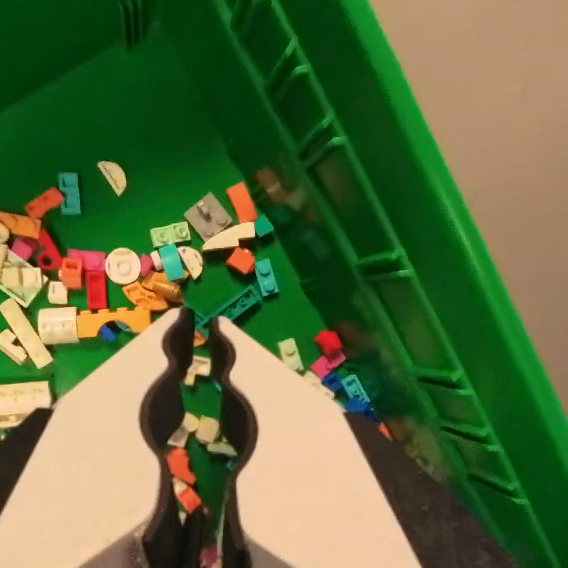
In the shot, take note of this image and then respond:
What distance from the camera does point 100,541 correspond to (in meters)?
0.06

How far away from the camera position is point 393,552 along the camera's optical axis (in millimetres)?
67

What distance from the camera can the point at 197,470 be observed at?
0.21m

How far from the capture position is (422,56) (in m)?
0.26

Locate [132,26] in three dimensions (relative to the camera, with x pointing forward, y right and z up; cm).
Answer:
(20.4, -6.5, 10.0)

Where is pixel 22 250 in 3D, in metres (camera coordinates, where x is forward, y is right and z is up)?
(0.189, -0.113, 0.013)

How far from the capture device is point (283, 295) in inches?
9.08

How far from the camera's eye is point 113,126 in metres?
0.21

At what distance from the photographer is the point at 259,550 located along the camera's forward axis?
0.06 metres

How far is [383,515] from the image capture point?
0.240ft

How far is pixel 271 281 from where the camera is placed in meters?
0.23
